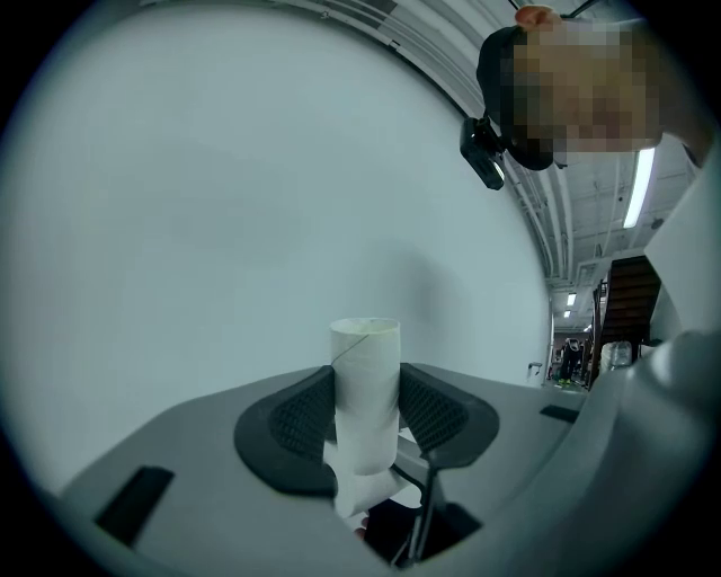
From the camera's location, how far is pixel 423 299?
0.328 metres

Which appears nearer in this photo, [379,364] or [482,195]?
[379,364]

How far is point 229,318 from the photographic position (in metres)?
0.170

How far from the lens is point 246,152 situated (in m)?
0.181

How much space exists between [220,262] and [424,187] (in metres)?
0.435

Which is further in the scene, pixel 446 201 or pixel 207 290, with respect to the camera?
pixel 446 201

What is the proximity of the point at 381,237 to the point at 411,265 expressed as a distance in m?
0.083

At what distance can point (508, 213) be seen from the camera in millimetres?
827

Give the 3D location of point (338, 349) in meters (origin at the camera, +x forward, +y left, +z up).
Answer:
(0.087, 0.012, -0.034)

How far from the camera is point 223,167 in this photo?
0.167 meters

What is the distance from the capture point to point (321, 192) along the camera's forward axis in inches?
9.37

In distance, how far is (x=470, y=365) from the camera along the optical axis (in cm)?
41.8

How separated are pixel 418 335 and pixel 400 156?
0.405 m

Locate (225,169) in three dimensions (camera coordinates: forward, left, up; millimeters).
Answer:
(169, 186, 162)

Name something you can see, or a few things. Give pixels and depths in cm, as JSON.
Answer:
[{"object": "bare old tube", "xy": [365, 384], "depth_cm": 8.3}]

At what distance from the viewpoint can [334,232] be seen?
24.4 centimetres

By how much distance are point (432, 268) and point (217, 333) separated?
38.3 cm

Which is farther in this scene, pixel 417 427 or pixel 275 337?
pixel 275 337
